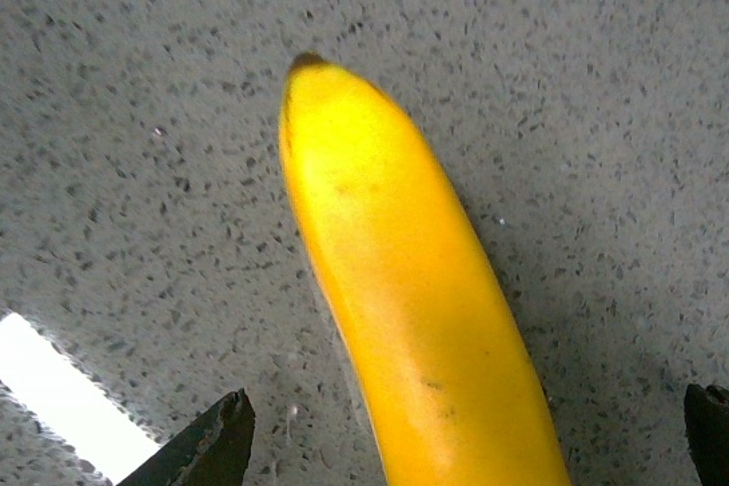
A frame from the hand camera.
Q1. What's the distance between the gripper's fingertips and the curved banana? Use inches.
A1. Looks like 0.5 in.

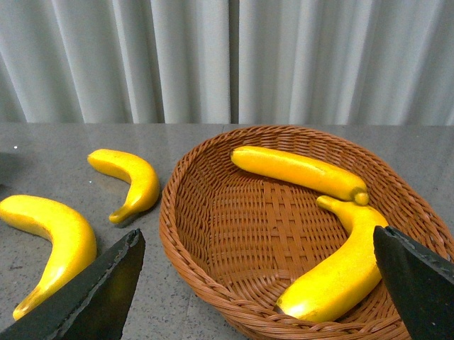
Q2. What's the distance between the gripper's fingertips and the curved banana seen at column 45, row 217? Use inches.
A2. Looks like 11.6 in.

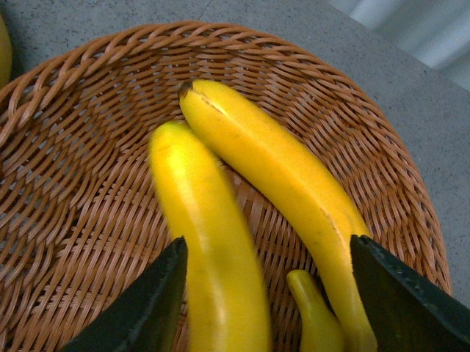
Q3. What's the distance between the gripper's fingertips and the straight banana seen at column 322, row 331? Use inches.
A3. Looks like 4.1 in.

